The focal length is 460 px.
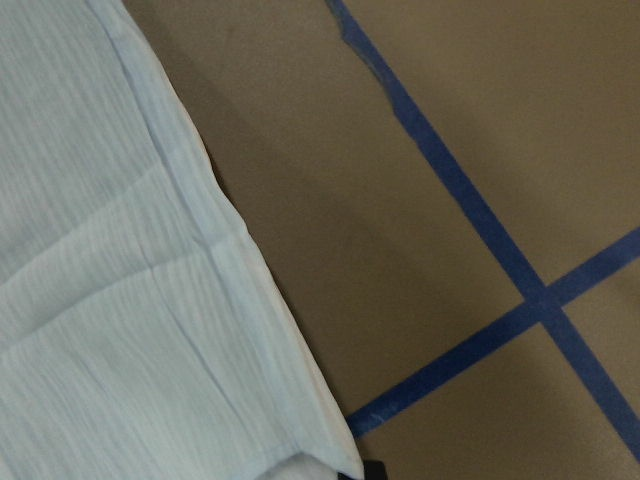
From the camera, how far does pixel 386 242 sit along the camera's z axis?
19.7 centimetres

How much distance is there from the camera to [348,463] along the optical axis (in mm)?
183

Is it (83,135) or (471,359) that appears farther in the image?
(83,135)

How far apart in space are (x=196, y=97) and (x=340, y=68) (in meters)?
0.067

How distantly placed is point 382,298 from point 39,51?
0.198 metres

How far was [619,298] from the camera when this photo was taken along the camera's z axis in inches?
7.26

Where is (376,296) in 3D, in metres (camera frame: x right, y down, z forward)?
(0.023, 0.025, 0.196)

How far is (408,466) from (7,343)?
0.594ft

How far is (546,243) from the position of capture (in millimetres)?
189

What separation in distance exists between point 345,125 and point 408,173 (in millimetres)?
35

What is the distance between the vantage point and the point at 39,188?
211mm

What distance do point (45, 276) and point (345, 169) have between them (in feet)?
0.468

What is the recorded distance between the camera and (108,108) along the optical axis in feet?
0.700

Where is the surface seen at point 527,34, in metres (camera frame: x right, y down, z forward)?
(0.087, -0.087, 0.196)

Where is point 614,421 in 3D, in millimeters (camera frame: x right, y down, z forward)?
(116, 72, 182)

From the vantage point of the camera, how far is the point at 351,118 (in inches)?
7.95

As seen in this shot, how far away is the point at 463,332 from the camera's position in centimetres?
19.1

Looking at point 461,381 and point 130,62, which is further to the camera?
point 130,62

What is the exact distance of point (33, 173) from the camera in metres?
0.212

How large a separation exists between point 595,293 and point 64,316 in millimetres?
226
